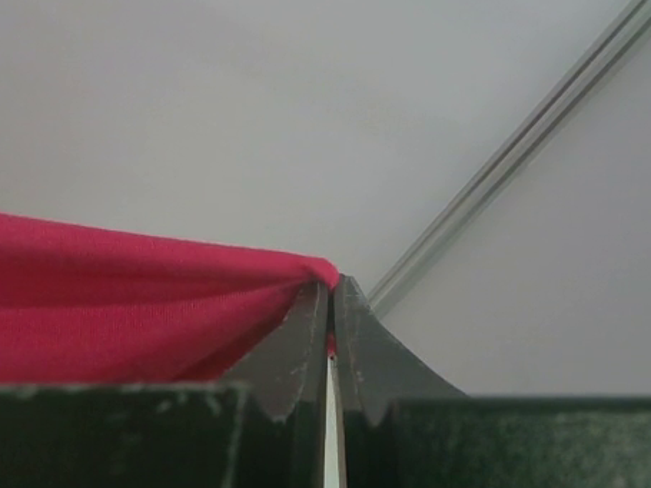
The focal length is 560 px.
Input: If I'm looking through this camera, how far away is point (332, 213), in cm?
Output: Roughly 78.1 cm.
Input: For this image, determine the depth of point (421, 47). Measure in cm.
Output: Roughly 61.9 cm from the viewpoint.
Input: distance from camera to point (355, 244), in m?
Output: Somewhere near 0.830 m.
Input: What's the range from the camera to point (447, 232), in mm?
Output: It's roughly 805 mm from the lens.
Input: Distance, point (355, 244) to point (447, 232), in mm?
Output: 135 mm
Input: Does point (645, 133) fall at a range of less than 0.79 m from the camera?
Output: yep
